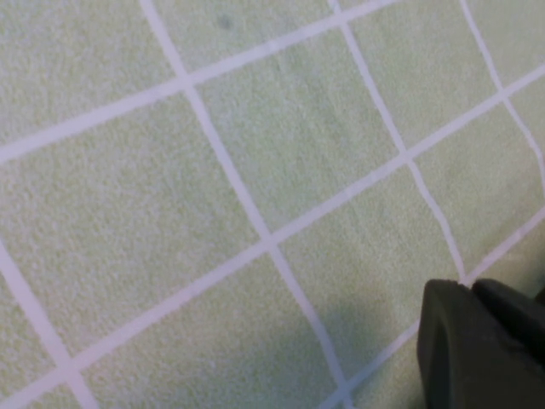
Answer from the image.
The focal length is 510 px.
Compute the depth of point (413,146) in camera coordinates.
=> 13.9 centimetres
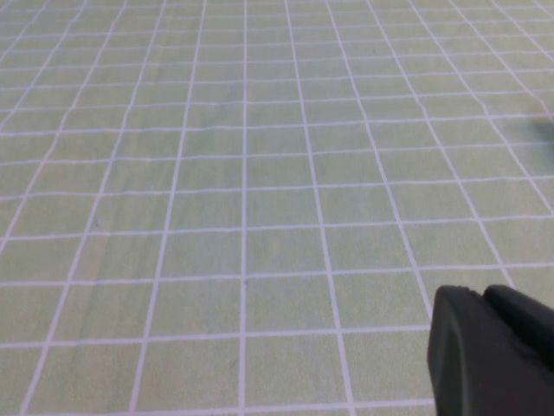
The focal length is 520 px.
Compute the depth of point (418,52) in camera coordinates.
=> 54.6 centimetres
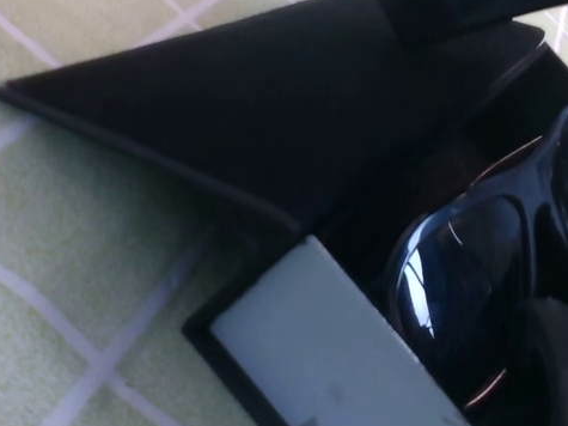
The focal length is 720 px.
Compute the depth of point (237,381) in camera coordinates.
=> 12.8 centimetres
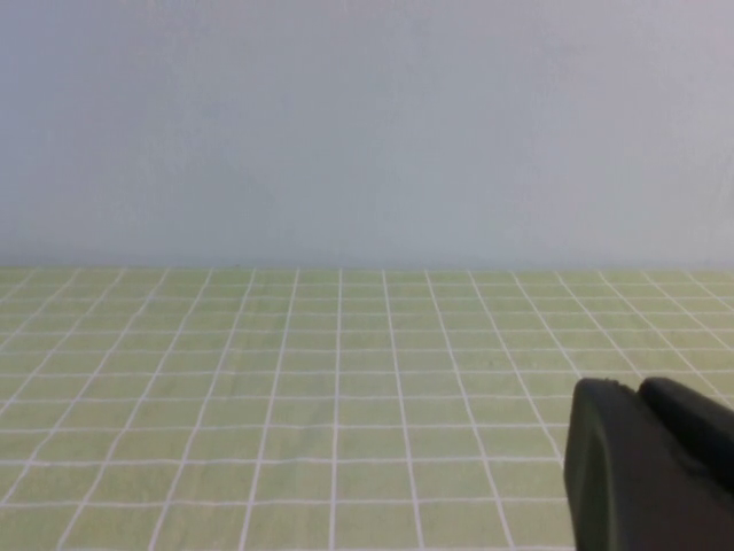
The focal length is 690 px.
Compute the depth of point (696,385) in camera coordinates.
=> 53.8 centimetres
